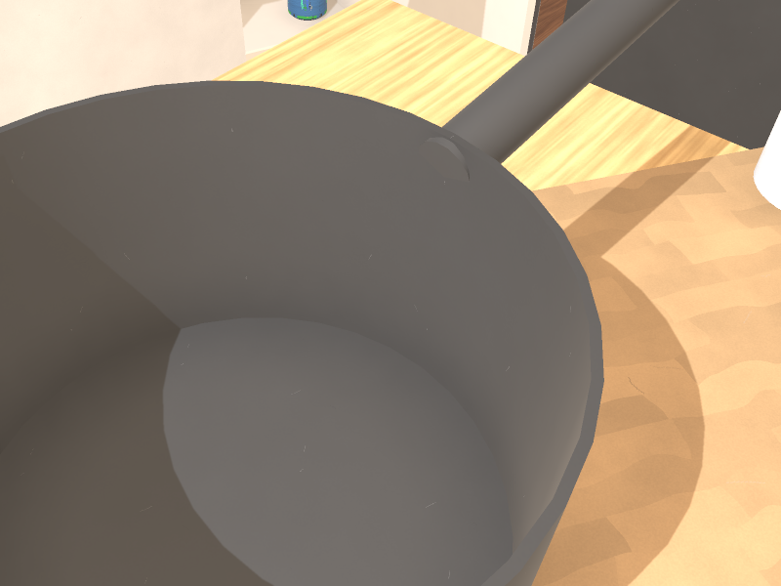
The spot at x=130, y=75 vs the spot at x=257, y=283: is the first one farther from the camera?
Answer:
Yes.
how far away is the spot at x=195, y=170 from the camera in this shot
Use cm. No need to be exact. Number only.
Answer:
29
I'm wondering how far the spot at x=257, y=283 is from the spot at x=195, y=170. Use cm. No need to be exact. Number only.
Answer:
6
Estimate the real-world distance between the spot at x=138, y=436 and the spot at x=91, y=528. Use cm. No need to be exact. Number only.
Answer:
4
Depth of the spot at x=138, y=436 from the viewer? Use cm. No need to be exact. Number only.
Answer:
30
